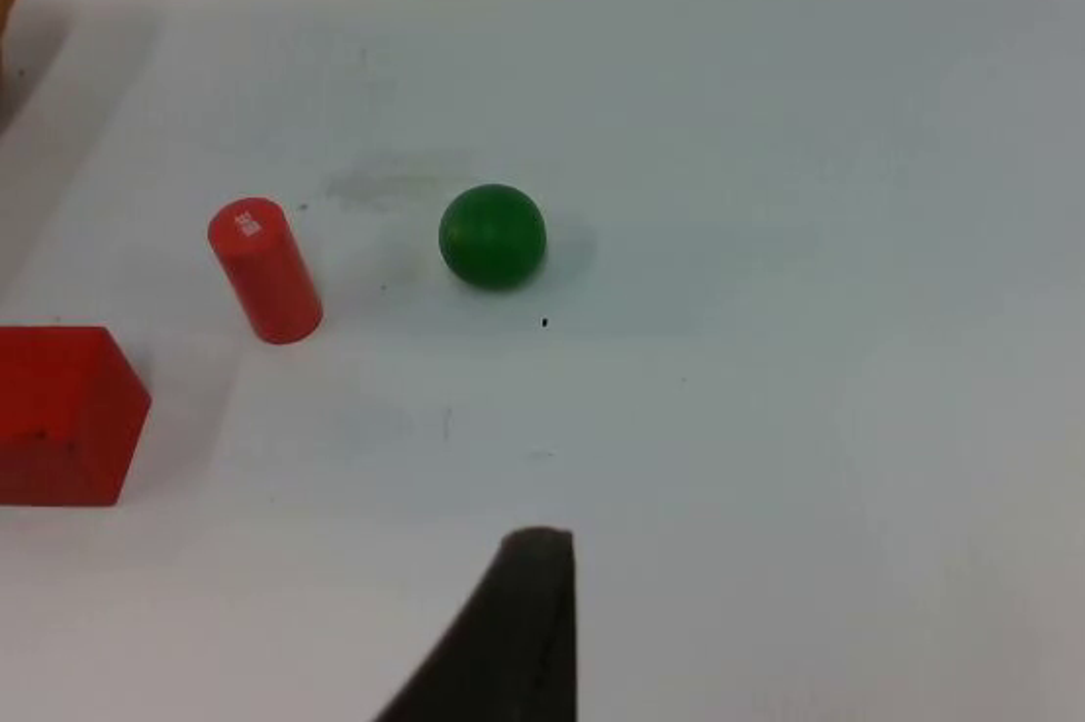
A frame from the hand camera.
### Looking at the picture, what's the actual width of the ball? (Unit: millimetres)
Looks like 42 millimetres.

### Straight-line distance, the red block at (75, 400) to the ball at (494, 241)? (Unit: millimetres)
I'd say 160 millimetres.

